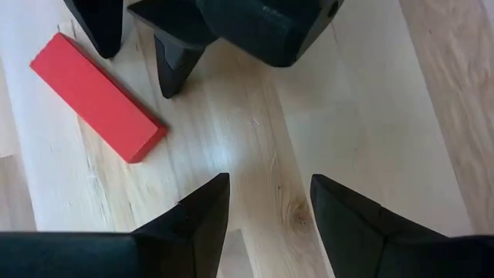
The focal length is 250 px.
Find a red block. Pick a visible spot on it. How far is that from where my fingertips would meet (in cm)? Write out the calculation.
Where the fingertips would meet: pixel (272, 185), depth ≈ 11.0 cm
Red block: pixel (126, 124), depth ≈ 14.8 cm
Ahead = object depth − fingertip depth = 14.8 − 11.0 = 3.8 cm
Right of the fingertips ≈ -8.3 cm
Down from the fingertips ≈ -2.9 cm
Total distance = √(ahead² + right² + down²) = √(3.8² + (-8.3)² + (-2.9)²) = 9.6 cm
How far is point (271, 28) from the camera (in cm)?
6.7
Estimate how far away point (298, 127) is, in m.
0.15
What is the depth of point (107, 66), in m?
0.16
